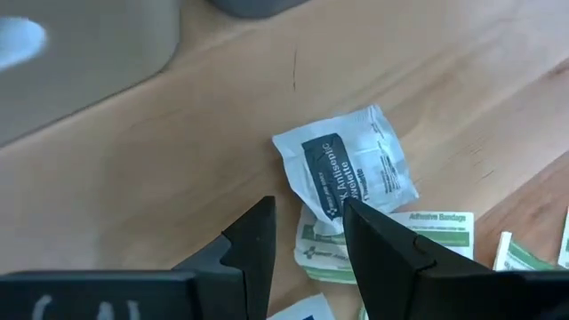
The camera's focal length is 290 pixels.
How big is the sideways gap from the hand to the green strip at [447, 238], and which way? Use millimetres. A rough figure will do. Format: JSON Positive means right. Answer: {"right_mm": 68}
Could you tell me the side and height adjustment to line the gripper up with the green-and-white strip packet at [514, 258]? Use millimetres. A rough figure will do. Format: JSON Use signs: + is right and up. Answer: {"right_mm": 106, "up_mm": -40}
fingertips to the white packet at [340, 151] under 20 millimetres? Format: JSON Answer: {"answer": false}
